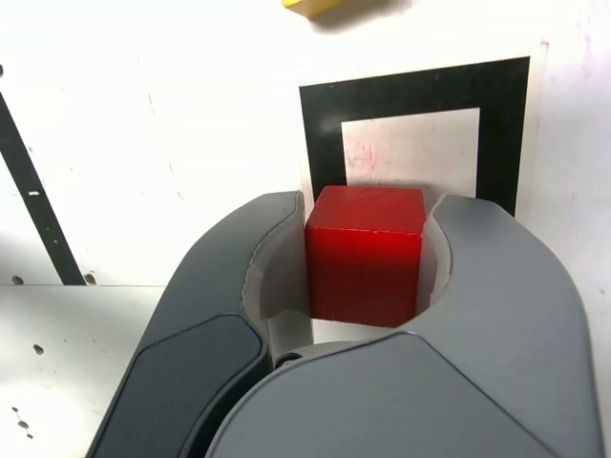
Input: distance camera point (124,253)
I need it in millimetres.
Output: Close to 238 mm.
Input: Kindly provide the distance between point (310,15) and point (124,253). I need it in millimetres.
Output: I'd say 178 mm.
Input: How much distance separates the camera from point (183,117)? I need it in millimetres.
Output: Depth: 192 mm.
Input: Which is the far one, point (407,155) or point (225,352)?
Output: Point (407,155), I'd say.
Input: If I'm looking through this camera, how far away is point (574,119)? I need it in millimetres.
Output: 157 mm from the camera.
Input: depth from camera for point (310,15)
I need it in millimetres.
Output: I'd say 159 mm.
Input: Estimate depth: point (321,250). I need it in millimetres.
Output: It's about 124 mm away.
